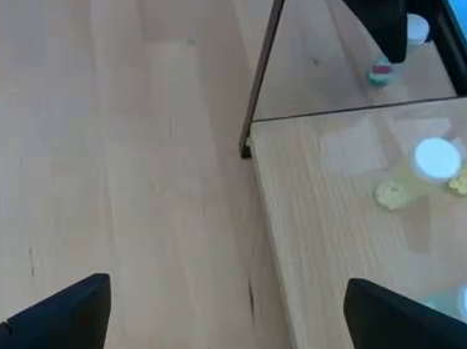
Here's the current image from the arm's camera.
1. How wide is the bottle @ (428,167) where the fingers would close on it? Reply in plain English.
That'd be about 27 millimeters.
